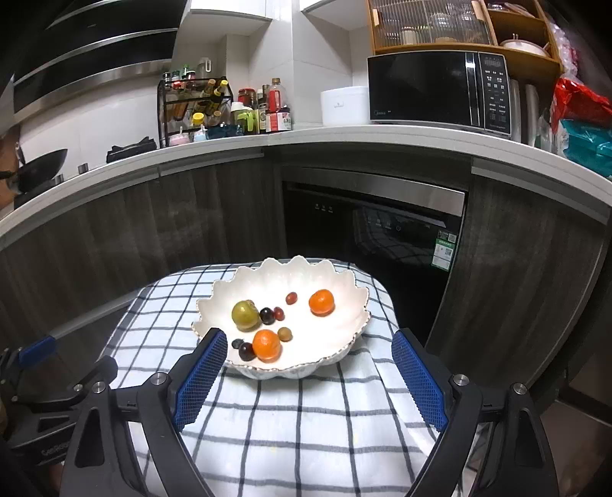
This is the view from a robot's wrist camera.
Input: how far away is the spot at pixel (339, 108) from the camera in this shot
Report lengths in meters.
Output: About 0.745 m
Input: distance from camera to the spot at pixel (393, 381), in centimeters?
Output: About 27.4 cm
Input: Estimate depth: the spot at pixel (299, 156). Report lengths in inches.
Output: About 26.6 in
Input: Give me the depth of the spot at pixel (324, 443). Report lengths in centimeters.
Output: About 21.6 cm
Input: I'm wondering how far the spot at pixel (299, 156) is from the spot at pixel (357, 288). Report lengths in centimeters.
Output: About 48.4 cm
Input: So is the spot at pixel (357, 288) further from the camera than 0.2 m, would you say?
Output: Yep
